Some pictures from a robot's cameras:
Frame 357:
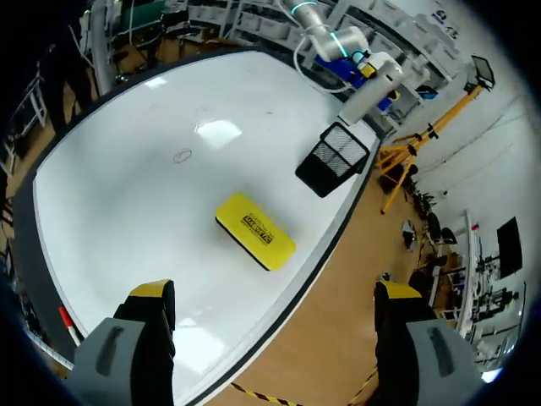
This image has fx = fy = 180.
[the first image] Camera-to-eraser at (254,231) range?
0.223 meters

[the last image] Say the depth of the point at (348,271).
1.188 meters

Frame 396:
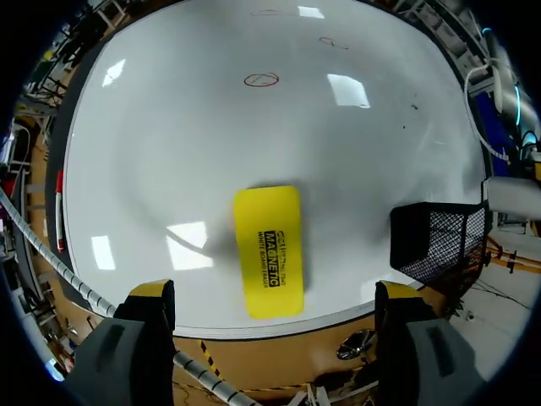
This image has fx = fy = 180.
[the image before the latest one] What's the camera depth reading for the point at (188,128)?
0.278 meters

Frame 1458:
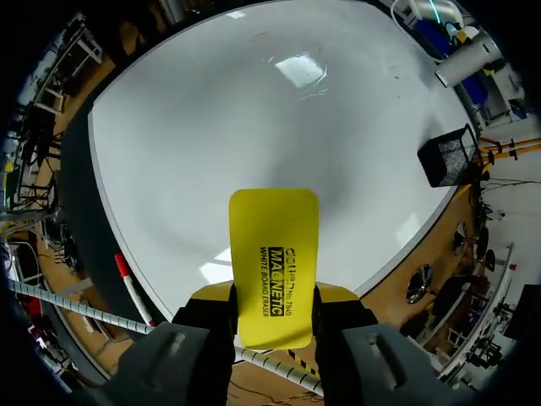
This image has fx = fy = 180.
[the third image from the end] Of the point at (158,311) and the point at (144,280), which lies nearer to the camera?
the point at (158,311)

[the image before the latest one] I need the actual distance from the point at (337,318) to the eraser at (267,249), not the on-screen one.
0.129 meters

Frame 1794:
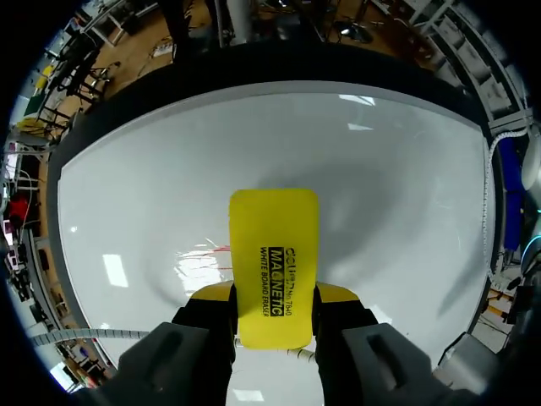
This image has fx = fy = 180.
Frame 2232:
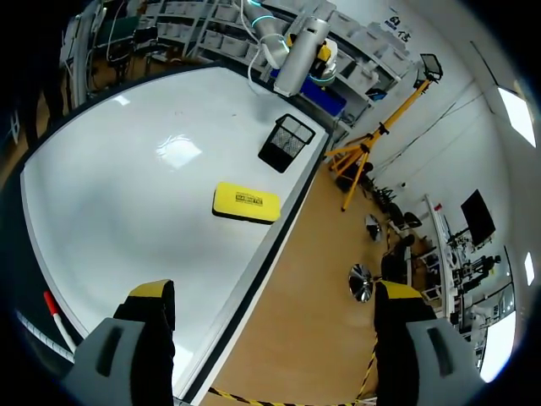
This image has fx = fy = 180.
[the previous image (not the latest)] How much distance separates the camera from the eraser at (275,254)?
0.096 meters

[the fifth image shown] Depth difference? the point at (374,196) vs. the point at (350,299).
1.112 meters

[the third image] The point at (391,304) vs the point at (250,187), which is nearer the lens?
the point at (250,187)

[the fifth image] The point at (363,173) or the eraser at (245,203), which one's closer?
the eraser at (245,203)

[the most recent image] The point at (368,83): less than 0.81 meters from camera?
no

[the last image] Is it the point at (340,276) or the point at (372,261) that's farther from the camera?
the point at (372,261)

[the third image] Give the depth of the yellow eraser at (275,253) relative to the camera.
0.097 meters

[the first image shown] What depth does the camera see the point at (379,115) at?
1.524 meters

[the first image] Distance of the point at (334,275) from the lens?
1.143 meters

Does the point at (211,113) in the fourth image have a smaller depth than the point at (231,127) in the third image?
yes

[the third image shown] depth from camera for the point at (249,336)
0.095 meters

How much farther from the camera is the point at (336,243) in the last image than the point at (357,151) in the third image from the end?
1.300 meters

